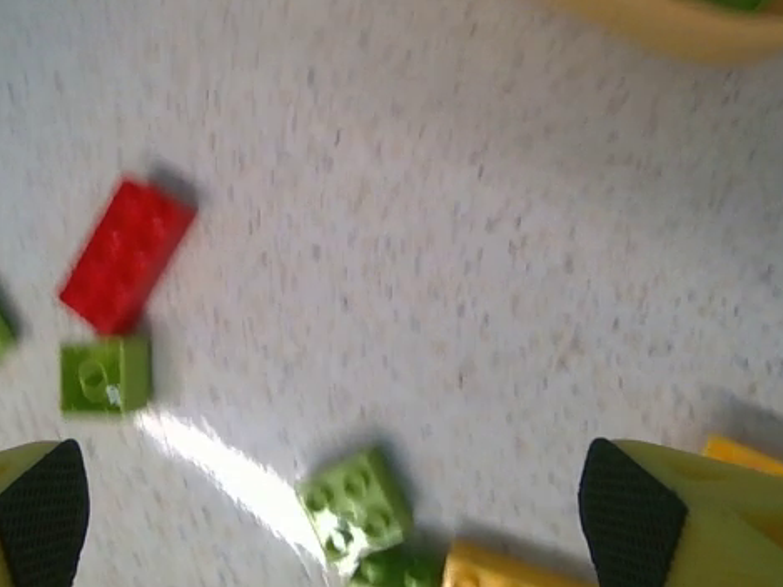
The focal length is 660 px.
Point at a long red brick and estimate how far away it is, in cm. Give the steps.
Position in the image: (126, 255)
Opposite edges: (88, 323), (162, 189)
Span in the image = √((162 − 88)² + (323 − 189)²) = 153 px
True span ≈ 6.5 cm
Depth = focal length × true span ÷ span in the image = 660 × 6.5 ÷ 153 = 28.0 cm
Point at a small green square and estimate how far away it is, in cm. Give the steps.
Position in the image: (104, 372)
Opposite edges: (60, 374), (151, 374)
Span in the image = 151 − 60 = 91 px
True span ≈ 3.7 cm
Depth = focal length × true span ÷ span in the image = 660 × 3.7 ÷ 91 = 26.8 cm
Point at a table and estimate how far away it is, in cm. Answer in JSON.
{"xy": [454, 190], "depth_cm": 25.6}
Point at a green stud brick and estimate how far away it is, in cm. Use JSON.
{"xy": [358, 497], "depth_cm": 23.6}
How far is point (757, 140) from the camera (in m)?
0.227
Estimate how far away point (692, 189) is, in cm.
23.2
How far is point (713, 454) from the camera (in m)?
0.207
